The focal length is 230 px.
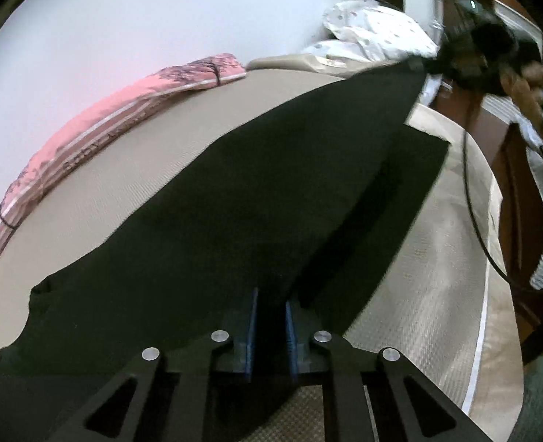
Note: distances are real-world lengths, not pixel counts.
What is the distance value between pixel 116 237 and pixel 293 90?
1.329ft

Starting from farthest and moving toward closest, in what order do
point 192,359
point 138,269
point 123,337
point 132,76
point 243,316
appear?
point 132,76 > point 138,269 > point 123,337 > point 243,316 > point 192,359

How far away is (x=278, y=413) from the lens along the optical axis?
9.2cm

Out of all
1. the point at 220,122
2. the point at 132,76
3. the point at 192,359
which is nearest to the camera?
the point at 192,359

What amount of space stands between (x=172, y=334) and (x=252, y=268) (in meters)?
0.067

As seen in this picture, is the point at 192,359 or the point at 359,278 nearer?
the point at 192,359

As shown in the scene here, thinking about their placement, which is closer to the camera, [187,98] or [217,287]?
[217,287]

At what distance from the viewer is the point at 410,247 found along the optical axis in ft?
0.518

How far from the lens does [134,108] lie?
348 millimetres

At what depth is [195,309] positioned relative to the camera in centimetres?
12.8

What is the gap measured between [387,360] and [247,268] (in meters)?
0.099

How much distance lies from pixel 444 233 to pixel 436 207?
32mm

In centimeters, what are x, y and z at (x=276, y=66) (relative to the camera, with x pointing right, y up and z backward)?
(1.5, 45.7, -55.8)

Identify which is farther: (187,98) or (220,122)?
(187,98)

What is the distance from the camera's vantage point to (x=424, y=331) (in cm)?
11.5

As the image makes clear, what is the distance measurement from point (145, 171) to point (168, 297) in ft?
0.658

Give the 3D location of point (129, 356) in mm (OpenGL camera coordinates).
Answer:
(-96, -89, -109)

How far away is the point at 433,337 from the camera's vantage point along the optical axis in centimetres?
11.0

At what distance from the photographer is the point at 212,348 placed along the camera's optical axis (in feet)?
0.218

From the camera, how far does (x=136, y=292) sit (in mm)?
139

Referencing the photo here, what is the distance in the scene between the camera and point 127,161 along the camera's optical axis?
0.954 feet

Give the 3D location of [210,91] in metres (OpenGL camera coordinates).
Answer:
(-0.140, 0.301, -0.450)

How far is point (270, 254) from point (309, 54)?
73.1 cm
